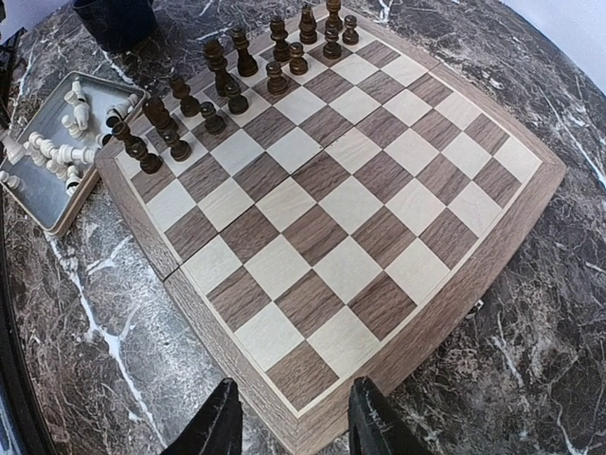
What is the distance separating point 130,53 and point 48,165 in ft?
0.587

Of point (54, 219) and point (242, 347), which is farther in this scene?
point (54, 219)

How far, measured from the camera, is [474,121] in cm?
21.8

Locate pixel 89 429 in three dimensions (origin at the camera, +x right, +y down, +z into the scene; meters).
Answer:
(-0.166, 0.163, 0.191)

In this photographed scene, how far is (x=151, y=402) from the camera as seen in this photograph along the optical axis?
19.8cm

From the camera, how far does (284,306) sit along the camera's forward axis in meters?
0.187

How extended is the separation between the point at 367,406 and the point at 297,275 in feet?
0.393

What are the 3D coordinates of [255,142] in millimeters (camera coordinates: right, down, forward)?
(-29, -62, 230)

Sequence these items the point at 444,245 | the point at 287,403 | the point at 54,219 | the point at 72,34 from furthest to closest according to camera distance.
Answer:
the point at 72,34 > the point at 54,219 > the point at 444,245 > the point at 287,403

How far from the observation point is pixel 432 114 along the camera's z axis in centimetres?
22.4

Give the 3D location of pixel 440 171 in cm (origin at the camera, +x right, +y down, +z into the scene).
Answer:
(10.1, -3.9, 20.7)

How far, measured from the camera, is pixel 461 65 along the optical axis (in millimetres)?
274

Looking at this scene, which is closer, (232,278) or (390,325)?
(390,325)

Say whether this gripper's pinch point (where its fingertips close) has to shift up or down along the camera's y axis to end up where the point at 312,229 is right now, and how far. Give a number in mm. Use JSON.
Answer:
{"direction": "up", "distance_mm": 51}

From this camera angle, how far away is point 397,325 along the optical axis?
175 mm

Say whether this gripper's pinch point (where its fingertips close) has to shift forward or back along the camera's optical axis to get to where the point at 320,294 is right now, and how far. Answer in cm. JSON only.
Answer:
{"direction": "forward", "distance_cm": 9.4}

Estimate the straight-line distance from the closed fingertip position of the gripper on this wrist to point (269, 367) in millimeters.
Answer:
87

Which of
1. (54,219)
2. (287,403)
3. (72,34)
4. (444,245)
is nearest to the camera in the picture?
(287,403)

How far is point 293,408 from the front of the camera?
165 mm

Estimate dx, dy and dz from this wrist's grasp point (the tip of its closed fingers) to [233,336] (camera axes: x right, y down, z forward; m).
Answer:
(-0.037, 0.012, 0.090)

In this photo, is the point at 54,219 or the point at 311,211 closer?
the point at 311,211

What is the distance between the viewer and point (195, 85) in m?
0.259

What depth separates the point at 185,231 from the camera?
0.212 meters

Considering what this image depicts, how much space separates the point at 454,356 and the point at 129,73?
42.0cm

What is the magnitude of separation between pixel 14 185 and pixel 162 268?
0.255 meters

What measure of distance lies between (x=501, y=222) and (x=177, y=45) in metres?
0.368

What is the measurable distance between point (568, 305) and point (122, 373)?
353 mm
